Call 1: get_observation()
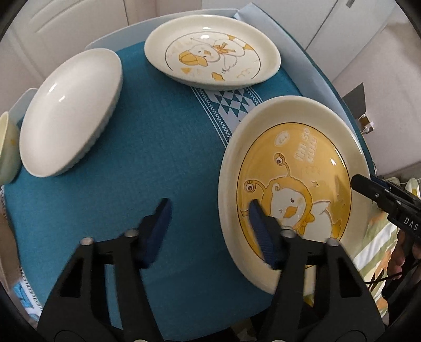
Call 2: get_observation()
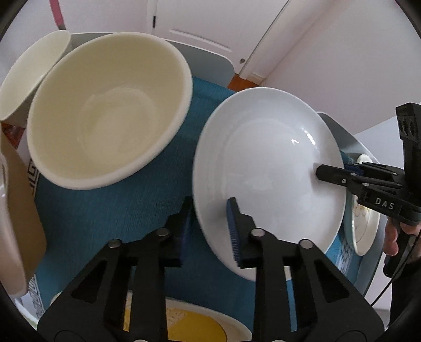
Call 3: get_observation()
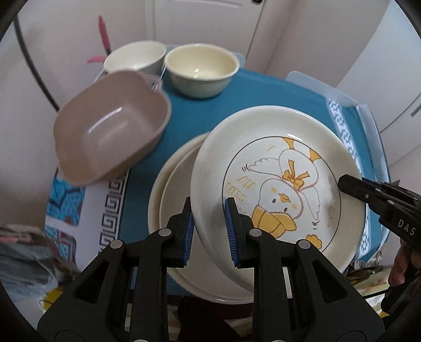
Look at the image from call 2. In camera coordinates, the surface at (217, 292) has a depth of 0.146 m.
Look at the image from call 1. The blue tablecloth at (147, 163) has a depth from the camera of 0.153 m.
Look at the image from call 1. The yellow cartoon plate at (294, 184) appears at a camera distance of 0.140 m.
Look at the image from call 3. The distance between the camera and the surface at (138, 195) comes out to 0.198 m.
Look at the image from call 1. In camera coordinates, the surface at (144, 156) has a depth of 0.154 m.
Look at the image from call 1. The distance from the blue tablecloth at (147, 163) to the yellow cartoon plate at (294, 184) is 0.146 m.
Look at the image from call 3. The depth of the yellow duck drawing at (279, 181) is 0.152 m.
